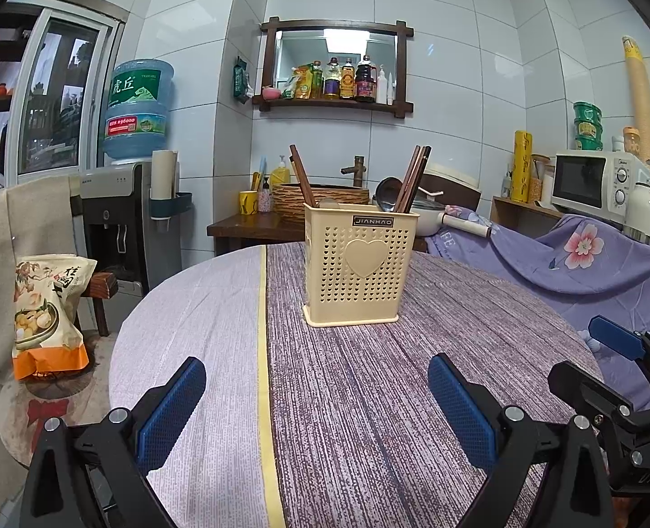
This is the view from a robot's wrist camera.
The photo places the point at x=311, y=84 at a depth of 1101 millimetres.
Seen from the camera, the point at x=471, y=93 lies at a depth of 1099 millimetres.
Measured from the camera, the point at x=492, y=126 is 1141 millimetres away.
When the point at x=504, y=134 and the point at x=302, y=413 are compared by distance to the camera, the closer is the point at x=302, y=413.
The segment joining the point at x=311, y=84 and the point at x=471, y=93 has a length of 826 millimetres.
